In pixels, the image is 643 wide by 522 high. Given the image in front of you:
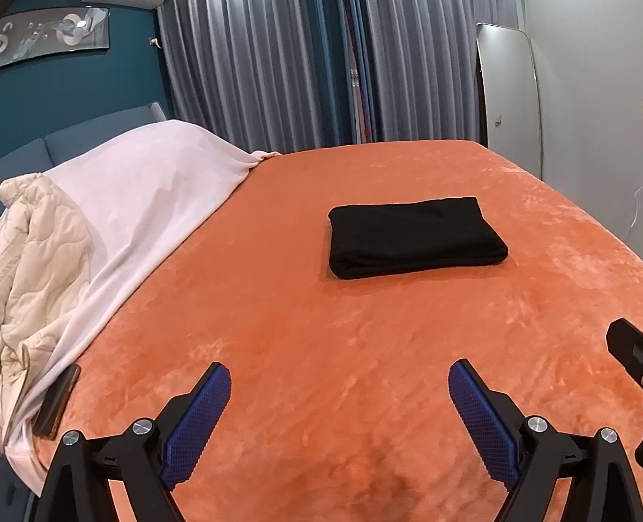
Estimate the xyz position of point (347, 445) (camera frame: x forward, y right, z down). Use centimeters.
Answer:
(20.9, 2.0, 15.5)

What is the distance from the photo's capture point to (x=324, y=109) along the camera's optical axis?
196.1 cm

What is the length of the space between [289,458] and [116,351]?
33.6 cm

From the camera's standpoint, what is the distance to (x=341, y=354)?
0.306 m

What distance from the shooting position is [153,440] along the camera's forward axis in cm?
6.3

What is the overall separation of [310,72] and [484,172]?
159.0cm

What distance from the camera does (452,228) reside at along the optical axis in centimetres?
45.6

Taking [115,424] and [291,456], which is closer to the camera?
[291,456]

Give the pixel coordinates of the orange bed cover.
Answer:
(292, 328)

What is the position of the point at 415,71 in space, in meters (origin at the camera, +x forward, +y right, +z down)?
(1.638, 0.628, -1.343)

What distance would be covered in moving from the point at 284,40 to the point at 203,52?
2.323 ft

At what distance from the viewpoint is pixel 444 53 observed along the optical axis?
152.3cm

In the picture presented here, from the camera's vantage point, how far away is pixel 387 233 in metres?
0.478

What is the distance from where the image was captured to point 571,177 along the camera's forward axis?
53.91 inches

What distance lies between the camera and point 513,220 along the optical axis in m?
0.530

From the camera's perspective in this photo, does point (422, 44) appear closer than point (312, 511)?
No

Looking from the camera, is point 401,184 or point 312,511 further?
point 401,184

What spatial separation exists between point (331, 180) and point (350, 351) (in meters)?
0.663

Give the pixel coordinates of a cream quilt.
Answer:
[30,262]

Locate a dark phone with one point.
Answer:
[58,407]

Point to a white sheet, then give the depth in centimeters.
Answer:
(152, 197), 65.3 centimeters
